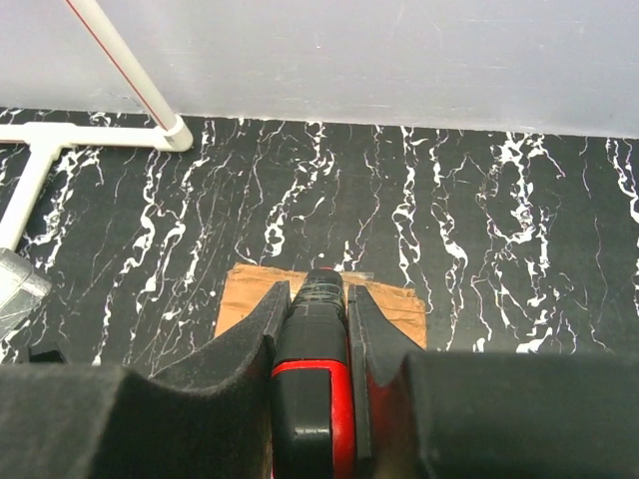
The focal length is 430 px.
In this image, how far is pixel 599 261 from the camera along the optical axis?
0.472 metres

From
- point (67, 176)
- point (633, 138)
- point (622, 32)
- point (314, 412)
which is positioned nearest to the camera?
point (314, 412)

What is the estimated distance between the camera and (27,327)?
1.753ft

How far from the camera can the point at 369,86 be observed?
533mm

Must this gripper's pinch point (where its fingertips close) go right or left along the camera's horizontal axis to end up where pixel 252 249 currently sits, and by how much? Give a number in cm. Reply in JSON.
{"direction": "left", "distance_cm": 8.2}

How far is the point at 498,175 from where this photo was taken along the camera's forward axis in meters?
0.532

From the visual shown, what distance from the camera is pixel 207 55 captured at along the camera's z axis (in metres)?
0.530

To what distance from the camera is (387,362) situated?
8.0 cm

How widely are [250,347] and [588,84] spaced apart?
0.538 metres

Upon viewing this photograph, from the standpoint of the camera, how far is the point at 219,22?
0.486 metres

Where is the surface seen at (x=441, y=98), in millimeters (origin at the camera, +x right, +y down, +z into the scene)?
(153, -176, 532)

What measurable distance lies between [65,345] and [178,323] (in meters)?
0.136

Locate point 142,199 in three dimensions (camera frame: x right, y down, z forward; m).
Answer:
(-0.234, -0.054, 0.587)

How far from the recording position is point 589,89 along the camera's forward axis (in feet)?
1.572

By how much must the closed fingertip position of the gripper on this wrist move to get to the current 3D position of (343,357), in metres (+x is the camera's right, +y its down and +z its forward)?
(0.005, 0.007, -0.054)

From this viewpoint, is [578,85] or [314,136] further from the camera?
[314,136]

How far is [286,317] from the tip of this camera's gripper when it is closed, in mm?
28

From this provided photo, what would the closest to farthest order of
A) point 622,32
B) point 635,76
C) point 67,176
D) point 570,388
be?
point 570,388, point 622,32, point 635,76, point 67,176

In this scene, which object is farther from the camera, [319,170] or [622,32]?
[319,170]

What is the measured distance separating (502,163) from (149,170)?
470 mm

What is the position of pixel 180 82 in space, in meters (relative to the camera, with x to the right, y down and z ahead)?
(-0.183, -0.207, 0.580)

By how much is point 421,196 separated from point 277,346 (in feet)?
1.508

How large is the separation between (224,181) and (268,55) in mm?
168

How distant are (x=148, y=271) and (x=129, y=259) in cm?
3.2

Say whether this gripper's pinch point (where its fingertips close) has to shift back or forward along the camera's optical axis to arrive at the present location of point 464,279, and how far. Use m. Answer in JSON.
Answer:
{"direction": "forward", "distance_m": 0.336}

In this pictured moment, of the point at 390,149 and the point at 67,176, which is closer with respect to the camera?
the point at 390,149

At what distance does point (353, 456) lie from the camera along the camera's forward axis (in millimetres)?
80
